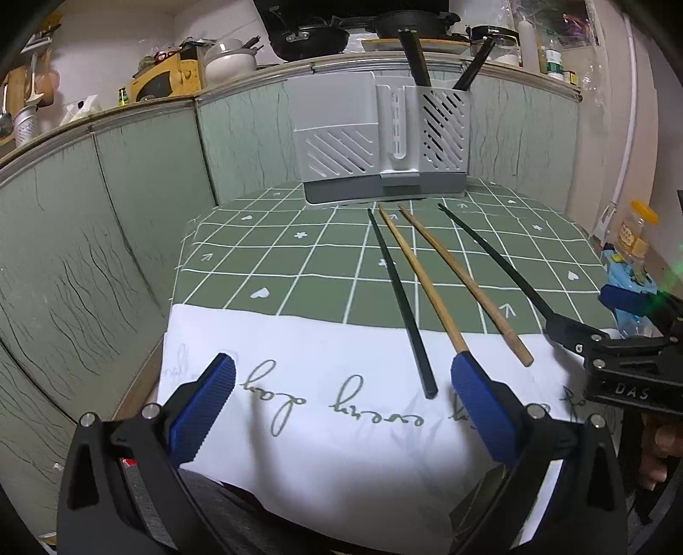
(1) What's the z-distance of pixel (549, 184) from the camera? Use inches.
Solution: About 24.9 inches.
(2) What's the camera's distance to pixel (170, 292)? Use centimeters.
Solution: About 71.6 centimeters.
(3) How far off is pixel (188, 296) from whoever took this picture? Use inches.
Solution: About 8.4 inches.
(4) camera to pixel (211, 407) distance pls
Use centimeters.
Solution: About 8.4 centimeters.
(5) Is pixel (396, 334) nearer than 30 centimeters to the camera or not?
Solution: Yes.
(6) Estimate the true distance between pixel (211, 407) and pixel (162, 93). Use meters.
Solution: About 1.365 meters.
